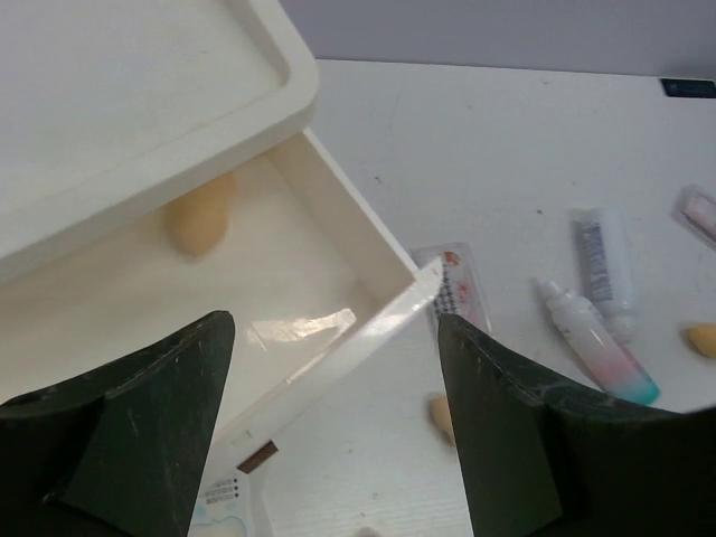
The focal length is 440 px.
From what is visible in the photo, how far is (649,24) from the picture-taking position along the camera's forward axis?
1.849ft

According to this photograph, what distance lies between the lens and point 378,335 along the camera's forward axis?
0.721ft

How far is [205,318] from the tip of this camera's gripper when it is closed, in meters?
0.042

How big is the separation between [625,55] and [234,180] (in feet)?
2.031

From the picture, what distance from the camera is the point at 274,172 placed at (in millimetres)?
300

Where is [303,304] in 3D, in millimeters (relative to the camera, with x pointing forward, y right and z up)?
(279, -29, -20)

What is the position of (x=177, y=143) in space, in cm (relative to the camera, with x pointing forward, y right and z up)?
(20.0, -7.9, 5.9)

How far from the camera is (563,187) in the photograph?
560mm

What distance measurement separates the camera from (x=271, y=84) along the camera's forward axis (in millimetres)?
229

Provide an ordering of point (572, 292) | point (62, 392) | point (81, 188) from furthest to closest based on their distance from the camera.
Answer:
point (572, 292)
point (81, 188)
point (62, 392)

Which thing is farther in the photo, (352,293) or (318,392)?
(352,293)

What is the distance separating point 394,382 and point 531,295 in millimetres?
194

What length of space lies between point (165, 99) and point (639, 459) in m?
0.229

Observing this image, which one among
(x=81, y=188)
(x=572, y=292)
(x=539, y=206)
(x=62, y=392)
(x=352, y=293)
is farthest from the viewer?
(x=539, y=206)

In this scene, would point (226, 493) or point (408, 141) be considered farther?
point (408, 141)

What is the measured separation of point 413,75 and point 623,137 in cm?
31.2

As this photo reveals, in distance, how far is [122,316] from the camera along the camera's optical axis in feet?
0.837

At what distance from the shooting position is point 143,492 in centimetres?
8.7

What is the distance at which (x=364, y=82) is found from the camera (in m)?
0.545

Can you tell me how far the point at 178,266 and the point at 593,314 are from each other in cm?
41.3

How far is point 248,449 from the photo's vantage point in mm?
194

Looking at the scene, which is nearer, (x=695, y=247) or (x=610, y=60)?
(x=695, y=247)

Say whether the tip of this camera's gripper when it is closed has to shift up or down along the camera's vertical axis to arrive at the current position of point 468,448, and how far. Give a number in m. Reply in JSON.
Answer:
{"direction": "down", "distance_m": 0.029}

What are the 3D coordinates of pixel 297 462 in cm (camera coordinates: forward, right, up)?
(40.0, -4.8, -17.3)

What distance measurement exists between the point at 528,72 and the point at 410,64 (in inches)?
6.96

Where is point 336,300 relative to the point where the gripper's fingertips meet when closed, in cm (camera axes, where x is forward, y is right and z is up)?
(13.5, -0.3, -0.1)

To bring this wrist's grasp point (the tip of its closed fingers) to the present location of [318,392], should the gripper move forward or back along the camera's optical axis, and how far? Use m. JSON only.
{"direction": "forward", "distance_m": 0.057}
